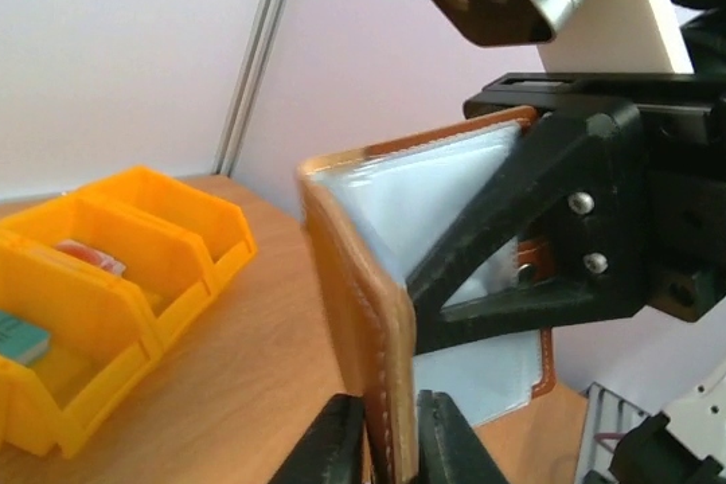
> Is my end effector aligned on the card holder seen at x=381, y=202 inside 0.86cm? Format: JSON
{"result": false}
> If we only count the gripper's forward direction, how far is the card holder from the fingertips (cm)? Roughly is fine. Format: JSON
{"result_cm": 6}
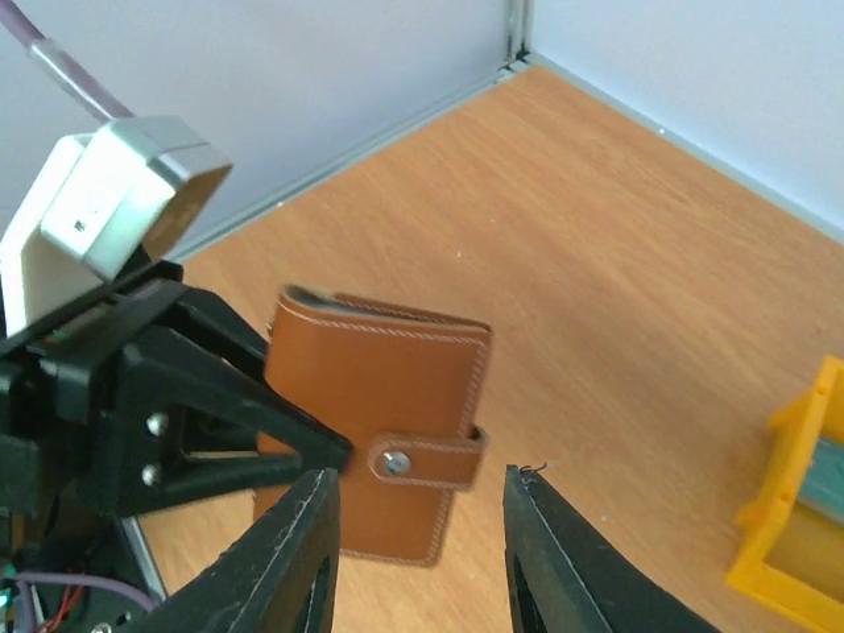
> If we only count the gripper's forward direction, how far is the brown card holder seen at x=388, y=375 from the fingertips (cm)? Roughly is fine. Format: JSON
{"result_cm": 8}
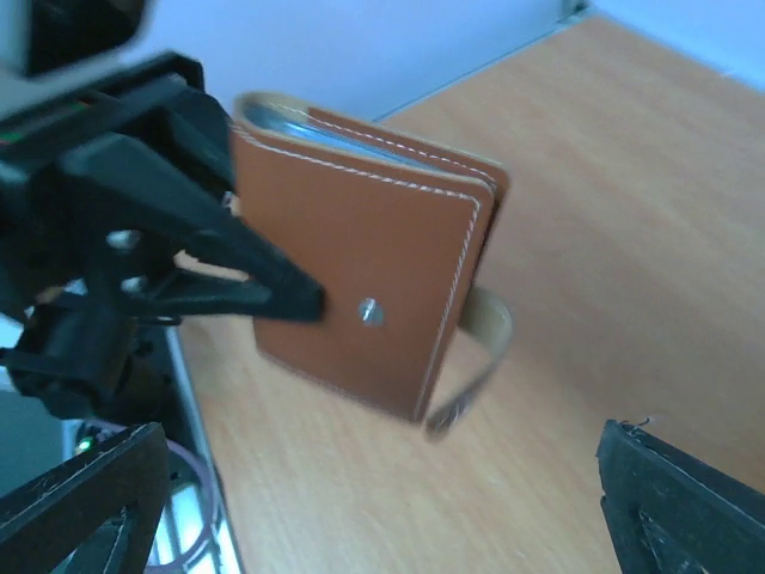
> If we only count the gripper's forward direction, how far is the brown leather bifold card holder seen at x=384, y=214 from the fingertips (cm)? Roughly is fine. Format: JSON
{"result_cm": 4}
